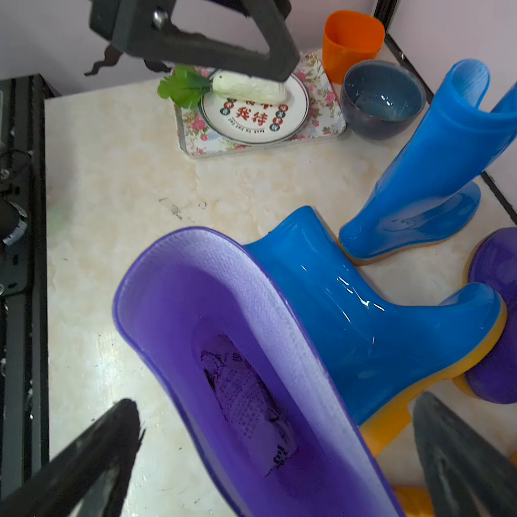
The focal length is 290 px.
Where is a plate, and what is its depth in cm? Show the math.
Pixel: (250, 123)
Opposite edges: (207, 124), (309, 102)
Size in the image = sqrt((309 - 207)^2 + (124 - 102)^2) = 104 px
True size: about 18.7 cm
Distance = focal length * true size / size in the image = 290 * 18.7 / 104 = 52.1 cm
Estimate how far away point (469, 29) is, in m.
0.508
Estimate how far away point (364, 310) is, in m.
0.347
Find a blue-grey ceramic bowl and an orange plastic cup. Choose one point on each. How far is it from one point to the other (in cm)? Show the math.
Blue-grey ceramic bowl: at (382, 92), depth: about 53.1 cm
Orange plastic cup: at (353, 31), depth: about 56.7 cm
Offset across the image: about 13.7 cm
Depth offset = 56.7 - 53.1 = 3.6 cm
Total distance = sqrt(offset across the image^2 + depth offset^2) = sqrt(13.7^2 + 3.6^2) = 14.2 cm
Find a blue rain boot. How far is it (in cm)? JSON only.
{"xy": [422, 203], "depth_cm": 27.1}
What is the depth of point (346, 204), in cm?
47.0
